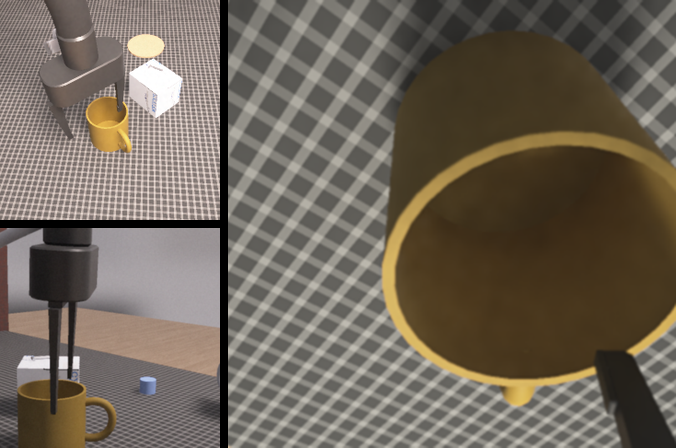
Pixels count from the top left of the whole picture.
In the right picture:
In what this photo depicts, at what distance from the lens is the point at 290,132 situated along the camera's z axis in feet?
0.636

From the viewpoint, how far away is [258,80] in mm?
183

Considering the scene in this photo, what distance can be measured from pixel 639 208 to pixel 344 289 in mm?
129

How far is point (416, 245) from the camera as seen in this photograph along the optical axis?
0.585ft

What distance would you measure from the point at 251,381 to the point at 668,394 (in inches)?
8.46

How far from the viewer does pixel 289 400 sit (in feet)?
0.905

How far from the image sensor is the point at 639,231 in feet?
0.552

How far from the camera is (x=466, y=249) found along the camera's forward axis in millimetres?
204

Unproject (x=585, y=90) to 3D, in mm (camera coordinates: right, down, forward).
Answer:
(34, -34, 139)

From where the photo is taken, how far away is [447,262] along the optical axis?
0.623 feet

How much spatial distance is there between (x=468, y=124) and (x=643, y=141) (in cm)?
3.9

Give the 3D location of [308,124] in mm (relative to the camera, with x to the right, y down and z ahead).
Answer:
(-51, -35, 193)

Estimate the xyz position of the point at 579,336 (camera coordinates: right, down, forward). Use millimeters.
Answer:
(39, 34, 166)

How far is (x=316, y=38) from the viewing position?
0.577 ft

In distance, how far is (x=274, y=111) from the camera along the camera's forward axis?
0.620 ft
